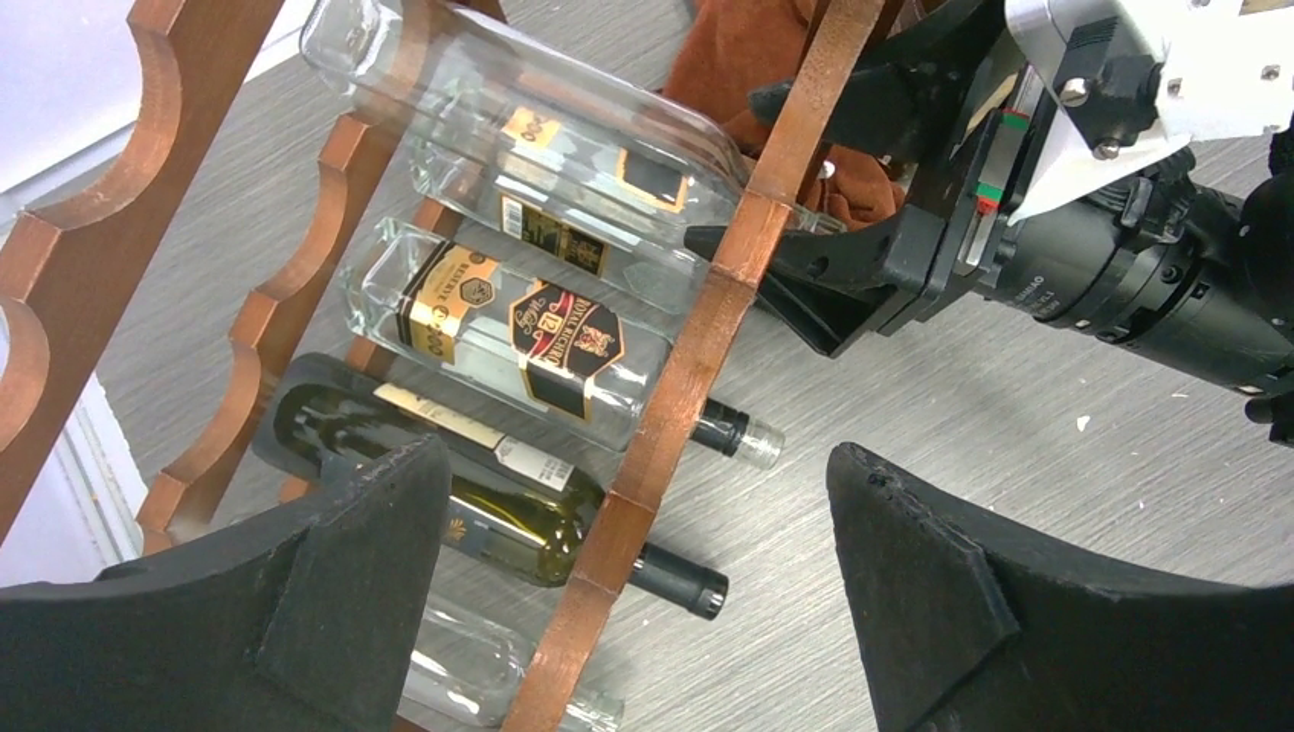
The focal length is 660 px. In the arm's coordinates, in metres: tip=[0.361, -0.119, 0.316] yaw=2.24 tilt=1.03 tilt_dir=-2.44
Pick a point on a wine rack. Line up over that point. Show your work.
Wine rack: pixel (92, 235)
Spot straight below the gripper: (649, 454)
Error right in the picture ≈ -0.183 m
Error up in the picture ≈ 0.072 m
Picture right, in the arm's axes = (cos(yaw), sin(yaw)) = (cos(2.24), sin(2.24)) = (-0.620, 0.784)
Picture up, in the arm's axes = (-sin(yaw), cos(yaw)) = (-0.784, -0.620)
Move = error right × picture right + error up × picture up = -0.183 × (-0.620, 0.784) + 0.072 × (-0.784, -0.620) = (0.057, -0.188) m
Goal = tip + move = (0.361, -0.119) + (0.057, -0.188) = (0.418, -0.307) m
Length of the move = √(0.057² + (-0.188)²) = 0.196 m
Lined up already (within 0.02 m)? 0.196 ≥ 0.02, so no
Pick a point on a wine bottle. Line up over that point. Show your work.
Wine bottle: pixel (568, 138)
Spot straight below the gripper: (649, 454)
Error right in the picture ≈ -0.040 m
Error up in the picture ≈ 0.140 m
Picture right, in the arm's axes = (cos(yaw), sin(yaw)) = (cos(2.24), sin(2.24)) = (-0.620, 0.784)
Picture up, in the arm's axes = (-sin(yaw), cos(yaw)) = (-0.784, -0.620)
Move = error right × picture right + error up × picture up = -0.040 × (-0.620, 0.784) + 0.140 × (-0.784, -0.620) = (-0.085, -0.118) m
Goal = tip + move = (0.361, -0.119) + (-0.085, -0.118) = (0.276, -0.237) m
Length of the move = √((-0.085)² + (-0.118)²) = 0.145 m
Lined up already (within 0.02 m)? 0.145 ≥ 0.02, so no
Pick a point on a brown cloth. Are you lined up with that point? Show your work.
Brown cloth: pixel (743, 44)
Spot straight below the gripper: (649, 454)
Error right in the picture ≈ 0.051 m
Error up in the picture ≈ 0.269 m
Picture right, in the arm's axes = (cos(yaw), sin(yaw)) = (cos(2.24), sin(2.24)) = (-0.620, 0.784)
Picture up, in the arm's axes = (-sin(yaw), cos(yaw)) = (-0.784, -0.620)
Move = error right × picture right + error up × picture up = 0.051 × (-0.620, 0.784) + 0.269 × (-0.784, -0.620) = (-0.243, -0.127) m
Goal = tip + move = (0.361, -0.119) + (-0.243, -0.127) = (0.118, -0.246) m
Length of the move = √((-0.243)² + (-0.127)²) = 0.274 m
Lined up (within 0.02 m)? 0.274 ≥ 0.02, so no
